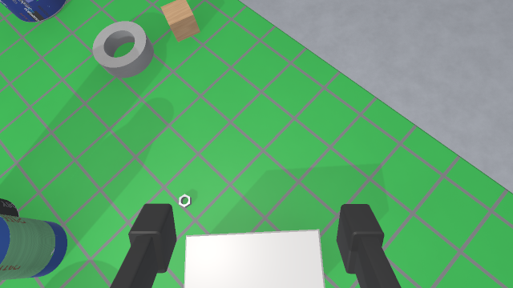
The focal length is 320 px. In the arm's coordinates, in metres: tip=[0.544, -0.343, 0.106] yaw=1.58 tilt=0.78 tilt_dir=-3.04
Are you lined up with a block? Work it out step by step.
Block: at (255, 260)
Where the gripper would land if it went straight down: (272, 238)
Error right in the picture ~ -0.011 m
Error up in the picture ~ -0.014 m
Picture right, in the arm's axes = (cos(yaw), sin(yaw)) = (cos(1.58), sin(1.58)) = (-0.009, 1.000)
Picture up, in the arm's axes = (-sin(yaw), cos(yaw)) = (-1.000, -0.009)
Move = error right * picture right + error up * picture up = -0.011 * (-0.009, 1.000) + (-0.014) * (-1.000, -0.009) = (0.014, -0.011) m
New position = tip + move = (0.544, -0.343) + (0.014, -0.011) = (0.558, -0.354) m
Distance to move = sqrt(0.014**2 + (-0.011)**2) = 0.018 m
Lined up (within 0.02 m)? 0.018 < 0.02, so yes
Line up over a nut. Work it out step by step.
Nut: at (182, 198)
Where the gripper would land if it went straight down: (272, 238)
Error right in the picture ~ -0.080 m
Error up in the picture ~ 0.035 m
Picture right, in the arm's axes = (cos(yaw), sin(yaw)) = (cos(1.58), sin(1.58)) = (-0.009, 1.000)
Picture up, in the arm's axes = (-sin(yaw), cos(yaw)) = (-1.000, -0.009)
Move = error right * picture right + error up * picture up = -0.080 * (-0.009, 1.000) + 0.035 * (-1.000, -0.009) = (-0.034, -0.080) m
New position = tip + move = (0.544, -0.343) + (-0.034, -0.080) = (0.510, -0.423) m
Distance to move = sqrt((-0.034)**2 + (-0.080)**2) = 0.087 m
Lined up before the move (within 0.02 m)? 0.087 >= 0.02, so no
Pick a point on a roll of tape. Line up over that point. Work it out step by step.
Roll of tape: at (118, 39)
Where the gripper would land if it went straight down: (272, 238)
Error right in the picture ~ -0.160 m
Error up in the picture ~ 0.200 m
Picture right, in the arm's axes = (cos(yaw), sin(yaw)) = (cos(1.58), sin(1.58)) = (-0.009, 1.000)
Picture up, in the arm's axes = (-sin(yaw), cos(yaw)) = (-1.000, -0.009)
Move = error right * picture right + error up * picture up = -0.160 * (-0.009, 1.000) + 0.200 * (-1.000, -0.009) = (-0.199, -0.162) m
New position = tip + move = (0.544, -0.343) + (-0.199, -0.162) = (0.345, -0.505) m
Distance to move = sqrt((-0.199)**2 + (-0.162)**2) = 0.257 m
Lined up before the move (within 0.02 m)? 0.257 >= 0.02, so no
